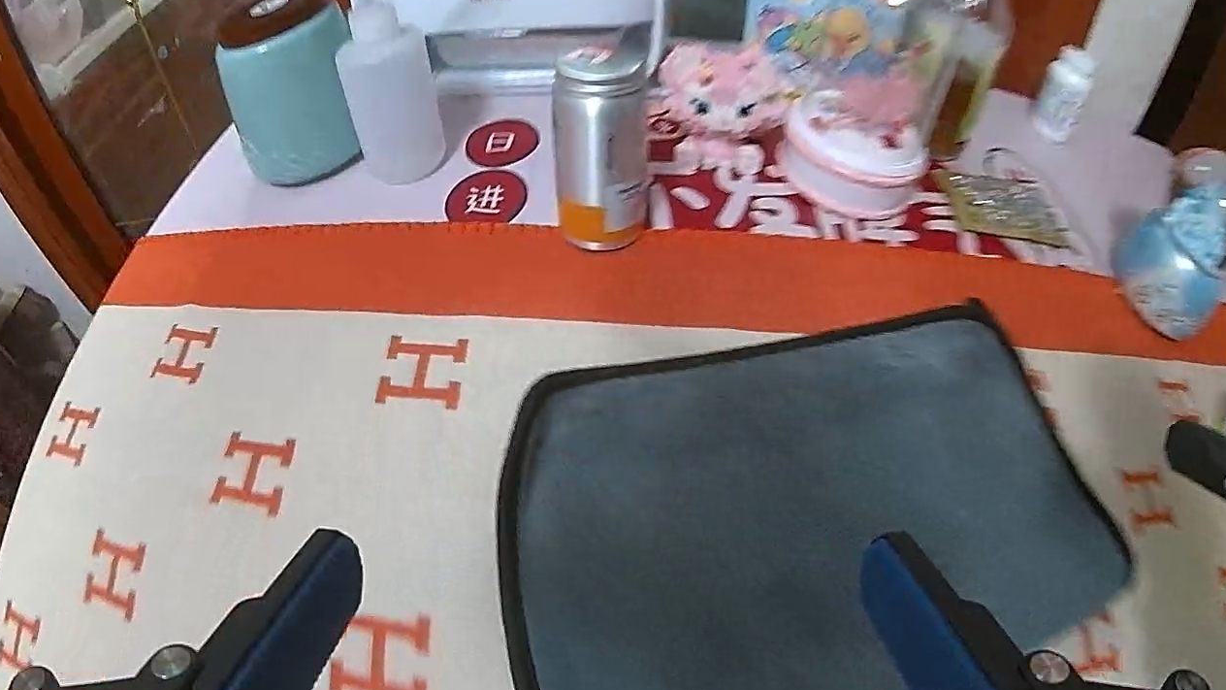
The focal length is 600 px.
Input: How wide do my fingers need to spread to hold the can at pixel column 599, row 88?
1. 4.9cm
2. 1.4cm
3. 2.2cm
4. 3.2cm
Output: 1
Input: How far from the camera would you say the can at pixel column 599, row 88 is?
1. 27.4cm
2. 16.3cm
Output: 1
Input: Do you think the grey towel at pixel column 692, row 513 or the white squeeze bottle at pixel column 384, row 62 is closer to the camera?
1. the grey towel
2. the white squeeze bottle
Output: 1
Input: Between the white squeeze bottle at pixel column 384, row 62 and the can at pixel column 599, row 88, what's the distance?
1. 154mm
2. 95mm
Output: 1
